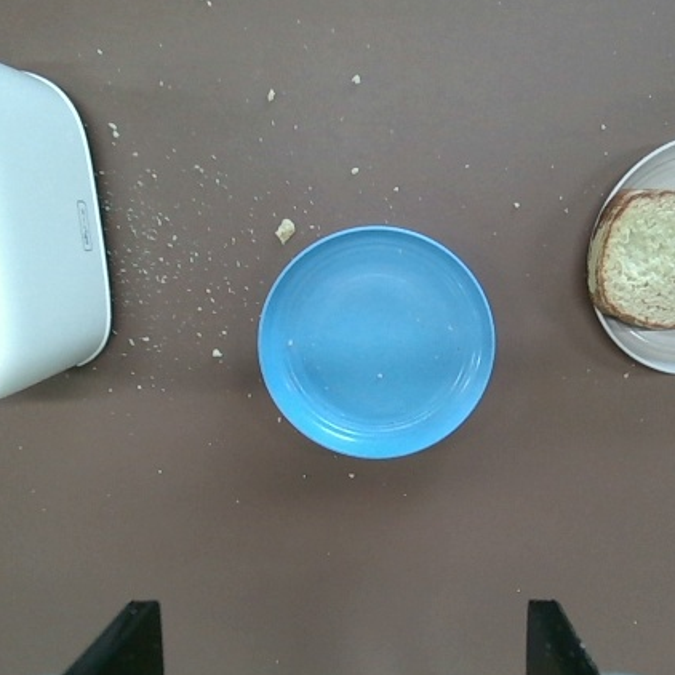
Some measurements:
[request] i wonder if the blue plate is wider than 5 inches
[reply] Yes
